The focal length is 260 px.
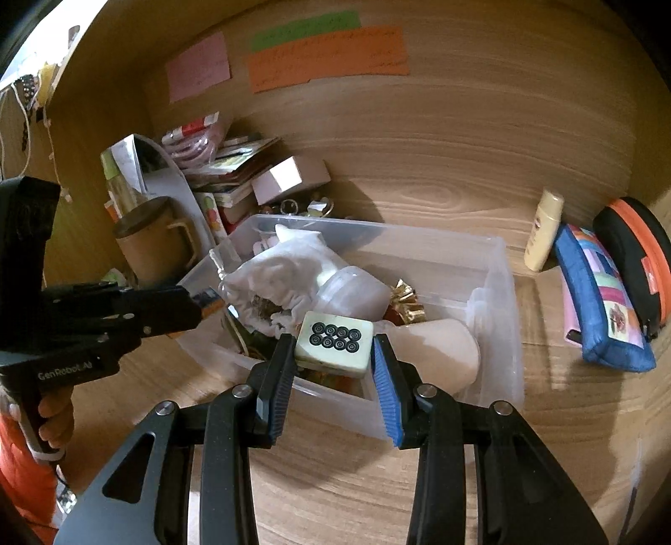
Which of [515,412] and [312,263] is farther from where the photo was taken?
[312,263]

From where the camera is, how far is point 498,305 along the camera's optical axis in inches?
6.26

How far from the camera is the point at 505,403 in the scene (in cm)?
6.4

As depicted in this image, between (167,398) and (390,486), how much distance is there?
20.6 cm

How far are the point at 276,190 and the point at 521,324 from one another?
302mm

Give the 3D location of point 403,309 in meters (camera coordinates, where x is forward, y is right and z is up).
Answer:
(0.202, 0.058, -0.024)

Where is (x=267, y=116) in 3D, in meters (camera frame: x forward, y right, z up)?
(0.296, -0.086, 0.222)

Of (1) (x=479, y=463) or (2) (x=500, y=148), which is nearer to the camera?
(1) (x=479, y=463)

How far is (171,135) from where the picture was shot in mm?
269

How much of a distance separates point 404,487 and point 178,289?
0.21 m

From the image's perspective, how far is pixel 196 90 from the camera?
0.941ft

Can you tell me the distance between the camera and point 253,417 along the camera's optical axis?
70 millimetres

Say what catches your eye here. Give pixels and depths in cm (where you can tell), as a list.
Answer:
- cream mahjong tile (334, 345): 11.5 cm
- black-and-orange case (638, 260)
- blue pouch (604, 302)

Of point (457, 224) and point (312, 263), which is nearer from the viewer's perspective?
point (312, 263)

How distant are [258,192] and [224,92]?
18.0 cm

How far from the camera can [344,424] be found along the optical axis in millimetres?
157

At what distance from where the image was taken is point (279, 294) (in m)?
0.18

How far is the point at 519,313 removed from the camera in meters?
0.21
